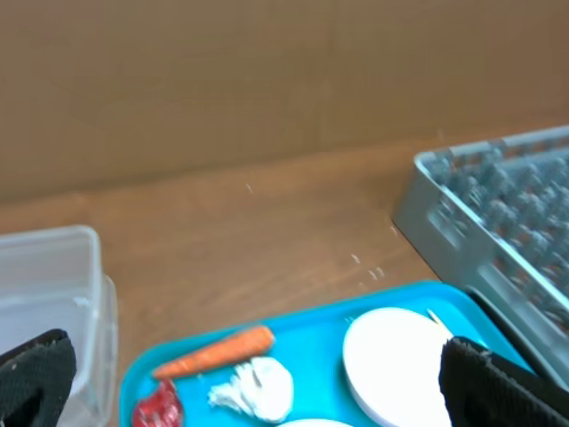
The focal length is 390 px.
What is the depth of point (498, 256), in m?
0.42
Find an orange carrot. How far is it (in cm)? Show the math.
Position in the image: (250, 343)
Endpoints: (153, 375), (273, 335)
Apparent size = √((273 − 153)² + (375 − 335)²) = 126 px
Actual size ≈ 12.9 cm
Depth = focal length × actual size / apparent size = 390 × 12.9 / 126 = 39.9 cm
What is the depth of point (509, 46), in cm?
69.5
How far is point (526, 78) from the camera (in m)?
0.76
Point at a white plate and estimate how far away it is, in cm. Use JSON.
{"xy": [395, 339], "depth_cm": 38.8}
